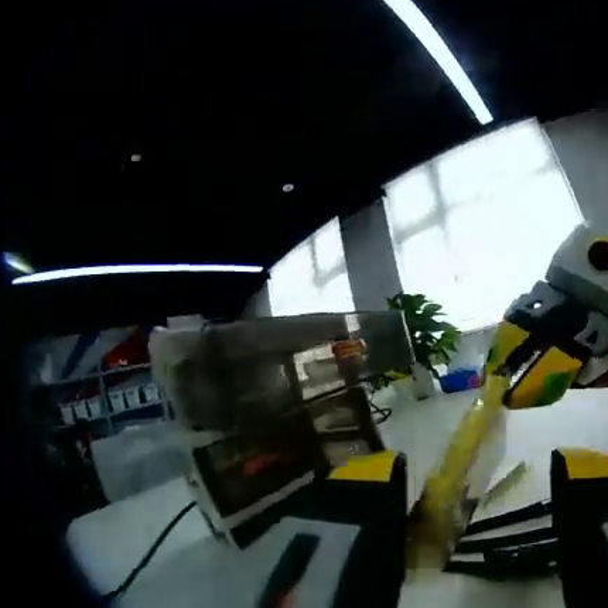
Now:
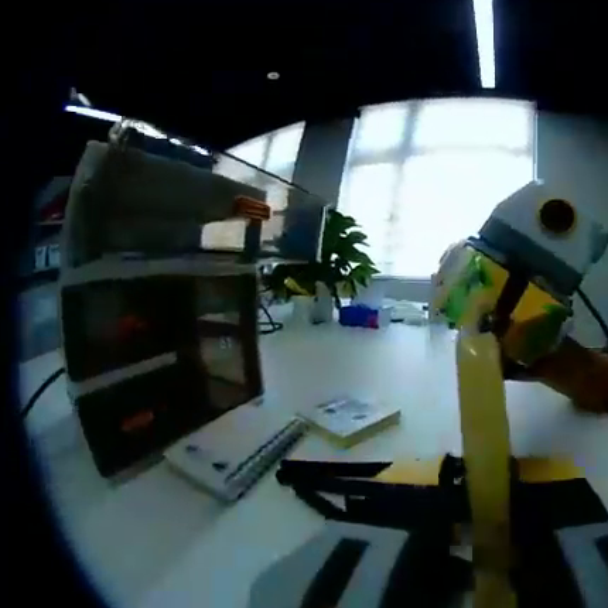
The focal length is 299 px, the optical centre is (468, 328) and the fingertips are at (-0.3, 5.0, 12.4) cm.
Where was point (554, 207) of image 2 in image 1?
[599, 248]
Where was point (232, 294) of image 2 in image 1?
[347, 407]
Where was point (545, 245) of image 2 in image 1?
[598, 282]
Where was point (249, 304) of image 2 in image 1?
[364, 410]
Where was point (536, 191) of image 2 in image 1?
[582, 234]
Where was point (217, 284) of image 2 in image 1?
[329, 404]
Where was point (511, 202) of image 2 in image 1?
[565, 249]
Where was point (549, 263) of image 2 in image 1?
[603, 298]
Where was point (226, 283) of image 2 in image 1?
[338, 401]
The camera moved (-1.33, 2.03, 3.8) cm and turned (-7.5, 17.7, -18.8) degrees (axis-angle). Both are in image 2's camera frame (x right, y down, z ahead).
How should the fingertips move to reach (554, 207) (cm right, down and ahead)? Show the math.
Match in image 1: (599, 248)
Lens distortion: too large to triangulate
Estimated depth ≈ 18.1 cm
Right of the camera ≈ 5.8 cm
Down from the camera ≈ -8.0 cm
From the fingertips = (right, down, depth) - fingertips = (5.8, -8.0, 18.1) - (-0.3, 5.0, 12.4) = (6.1, -13.0, 5.7) cm
Between the fingers? no
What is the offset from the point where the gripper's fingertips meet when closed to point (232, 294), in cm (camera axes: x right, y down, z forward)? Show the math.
Match in image 1: (347, 407)
Lens distortion: too large to triangulate
Estimated depth ≈ 21.9 cm
Right of the camera ≈ -22.6 cm
Down from the camera ≈ -3.2 cm
From the fingertips = (right, down, depth) - fingertips = (-22.6, -3.2, 21.9) - (-0.3, 5.0, 12.4) = (-22.3, -8.2, 9.5) cm
Between the fingers? no
